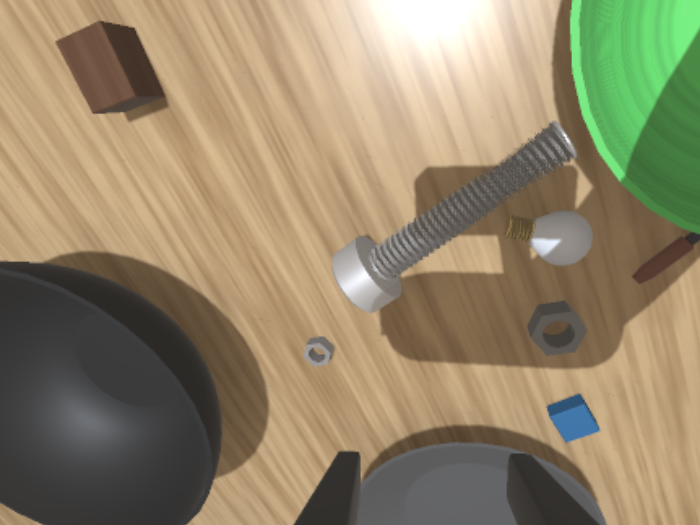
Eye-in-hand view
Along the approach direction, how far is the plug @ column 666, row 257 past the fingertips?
11.5cm
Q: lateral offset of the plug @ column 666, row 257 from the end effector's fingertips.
right by 12.5cm
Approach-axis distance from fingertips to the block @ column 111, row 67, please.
10.8cm
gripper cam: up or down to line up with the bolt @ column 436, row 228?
up
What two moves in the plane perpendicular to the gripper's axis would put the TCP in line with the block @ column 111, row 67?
left by 14.1cm / up by 13.5cm
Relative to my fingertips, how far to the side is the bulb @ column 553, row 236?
right by 6.4cm
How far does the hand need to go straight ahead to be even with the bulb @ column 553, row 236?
10.3cm
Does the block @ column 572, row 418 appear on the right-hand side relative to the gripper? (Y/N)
Y
